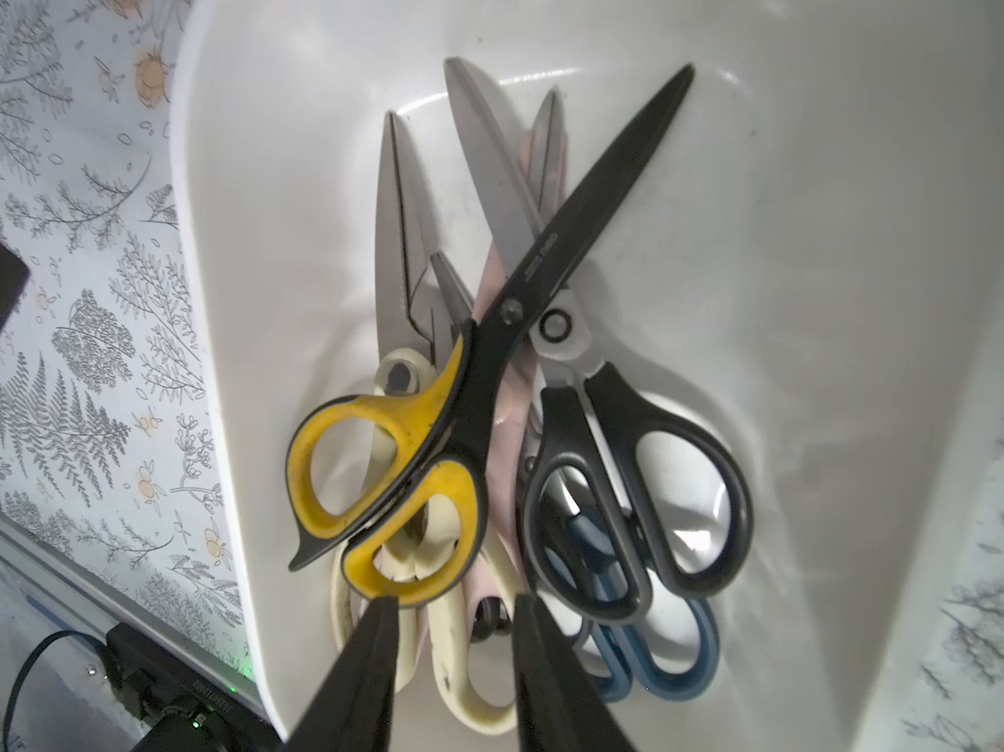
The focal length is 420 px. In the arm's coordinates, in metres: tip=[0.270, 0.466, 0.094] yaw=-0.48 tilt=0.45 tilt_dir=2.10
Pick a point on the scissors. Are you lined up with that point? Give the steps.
Scissors: at (509, 313)
Going straight down, the gripper lands at: (515, 505)
Error right in the picture ≈ -0.003 m
Error up in the picture ≈ 0.060 m
Picture right, in the arm's axes = (cos(yaw), sin(yaw)) = (cos(-0.48), sin(-0.48)) = (0.887, -0.462)
Picture up, in the arm's axes = (-sin(yaw), cos(yaw)) = (0.462, 0.887)
Move = error right * picture right + error up * picture up = -0.003 * (0.887, -0.462) + 0.060 * (0.462, 0.887) = (0.025, 0.055) m
New position = tip + move = (0.270, 0.466) + (0.025, 0.055) = (0.295, 0.521) m
Length of the move = sqrt(0.025^2 + 0.055^2) = 0.060 m
Lined up (within 0.02 m)? 0.060 >= 0.02, so no
